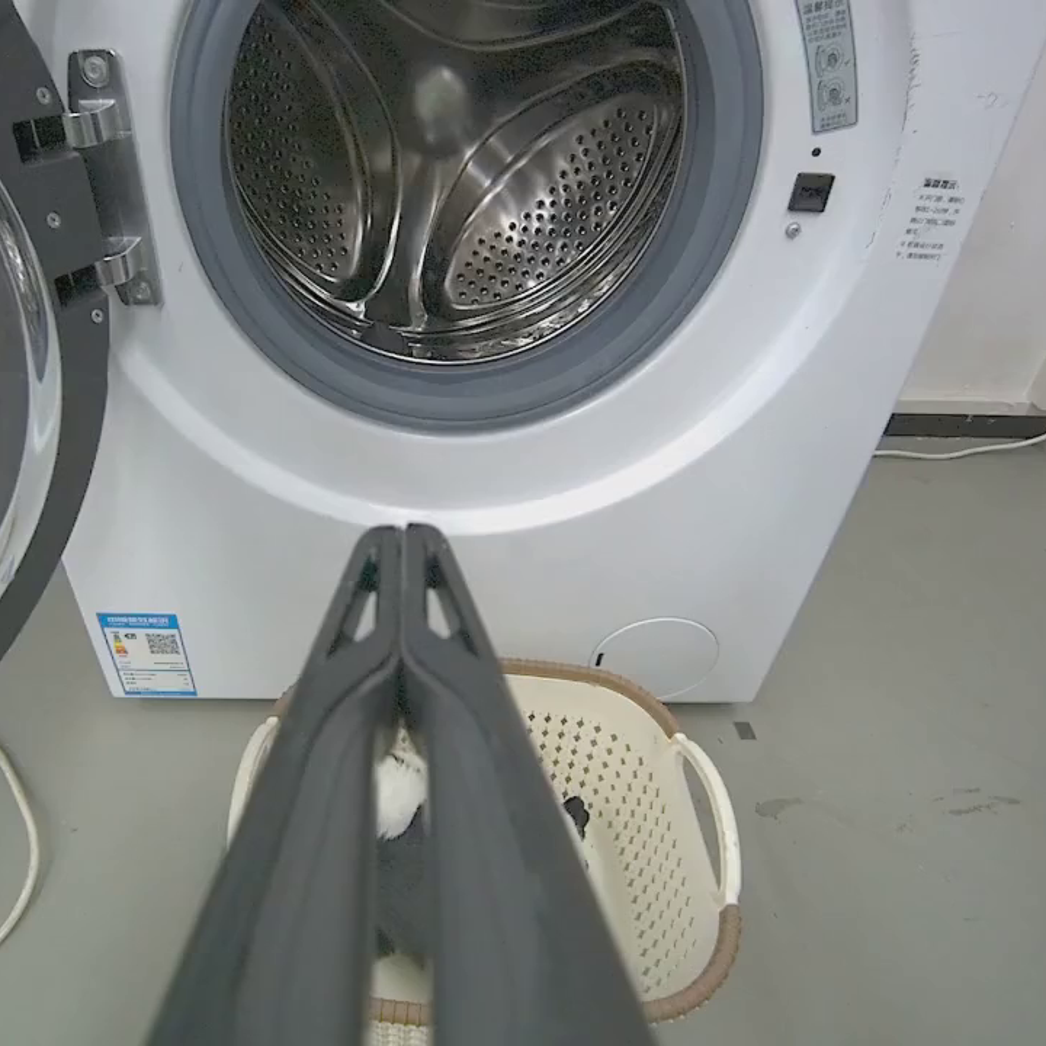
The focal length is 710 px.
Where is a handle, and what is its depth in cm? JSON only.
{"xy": [689, 746], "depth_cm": 47.4}
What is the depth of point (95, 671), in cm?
72.0
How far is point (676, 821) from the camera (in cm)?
47.9
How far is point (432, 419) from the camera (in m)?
0.50
